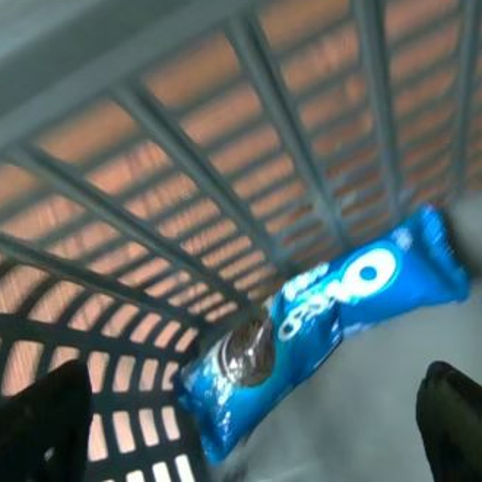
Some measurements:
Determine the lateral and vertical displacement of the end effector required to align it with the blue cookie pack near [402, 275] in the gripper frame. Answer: 8.3 centimeters to the right; 7.1 centimeters down
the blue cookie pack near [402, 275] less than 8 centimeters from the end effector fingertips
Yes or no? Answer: no
